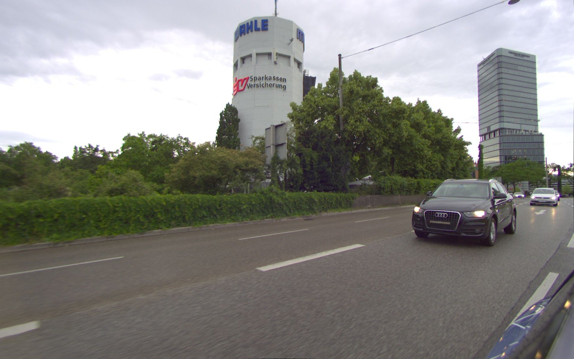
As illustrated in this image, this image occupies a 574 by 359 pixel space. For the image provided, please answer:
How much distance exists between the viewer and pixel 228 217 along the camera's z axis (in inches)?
489

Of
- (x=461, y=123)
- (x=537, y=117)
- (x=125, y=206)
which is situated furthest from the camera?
(x=461, y=123)

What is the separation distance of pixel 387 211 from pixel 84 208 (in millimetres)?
14563

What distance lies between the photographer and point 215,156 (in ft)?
44.6

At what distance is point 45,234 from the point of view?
851cm

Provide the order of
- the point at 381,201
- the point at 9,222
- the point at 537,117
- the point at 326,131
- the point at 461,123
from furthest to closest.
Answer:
the point at 461,123 > the point at 537,117 > the point at 381,201 > the point at 326,131 > the point at 9,222

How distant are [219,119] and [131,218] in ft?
158

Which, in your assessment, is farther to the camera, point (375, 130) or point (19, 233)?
point (375, 130)

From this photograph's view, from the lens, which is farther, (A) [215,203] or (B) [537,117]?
(B) [537,117]

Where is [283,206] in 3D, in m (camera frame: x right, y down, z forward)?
(0.04, 1.44, 14.56)

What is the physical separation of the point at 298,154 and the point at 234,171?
482cm

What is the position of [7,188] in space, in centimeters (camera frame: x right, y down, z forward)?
(-910, 40, 978)

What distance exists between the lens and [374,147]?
24939 mm

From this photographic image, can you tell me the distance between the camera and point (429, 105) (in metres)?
39.4

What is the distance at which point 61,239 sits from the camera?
27.8 feet

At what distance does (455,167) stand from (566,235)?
133 ft

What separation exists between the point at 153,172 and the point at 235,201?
33.9m

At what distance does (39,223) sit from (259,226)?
6.77 metres

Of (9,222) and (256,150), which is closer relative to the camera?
(9,222)

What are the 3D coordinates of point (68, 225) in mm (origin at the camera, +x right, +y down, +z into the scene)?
(-6481, 1418, 8944)

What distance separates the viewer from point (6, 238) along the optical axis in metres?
8.00

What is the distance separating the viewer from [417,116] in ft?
101

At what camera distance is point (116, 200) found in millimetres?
9842
